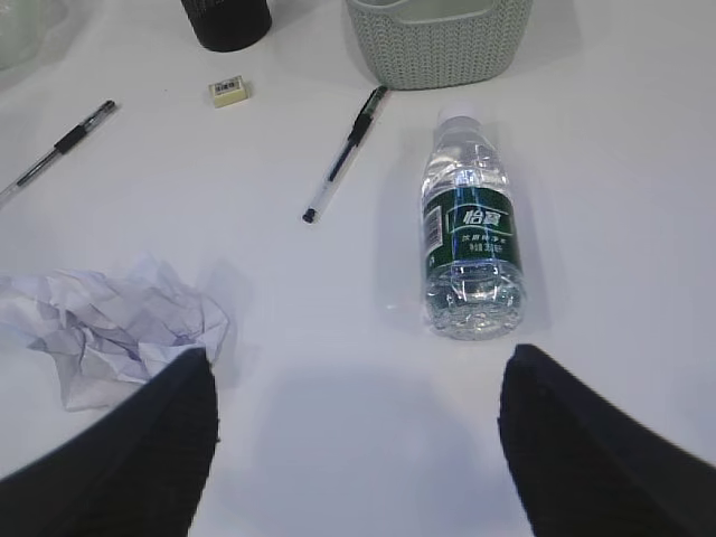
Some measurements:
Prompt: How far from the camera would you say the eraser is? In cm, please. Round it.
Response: 51 centimetres.

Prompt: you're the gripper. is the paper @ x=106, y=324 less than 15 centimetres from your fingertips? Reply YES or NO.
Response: NO.

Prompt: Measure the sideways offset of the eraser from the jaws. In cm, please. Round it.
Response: Left by 11 centimetres.

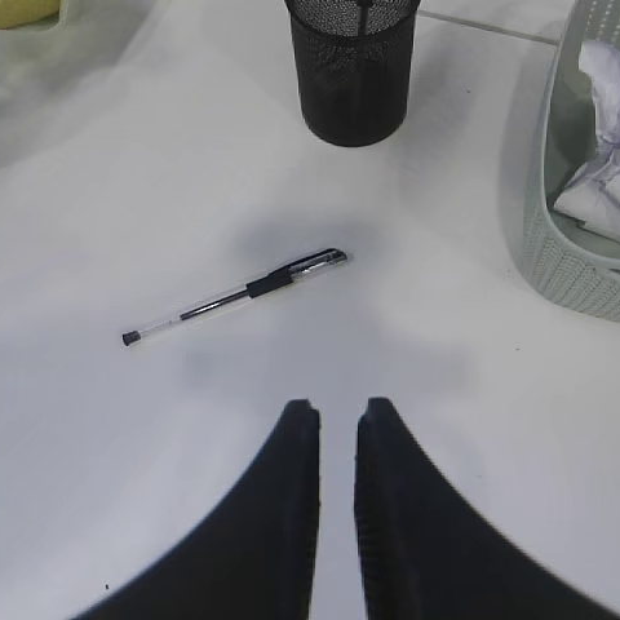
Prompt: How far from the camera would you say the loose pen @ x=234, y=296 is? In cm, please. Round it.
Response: 41 centimetres.

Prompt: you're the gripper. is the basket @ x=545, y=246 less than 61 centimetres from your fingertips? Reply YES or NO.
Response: YES.

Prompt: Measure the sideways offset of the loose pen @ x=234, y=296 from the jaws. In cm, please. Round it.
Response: Left by 6 centimetres.

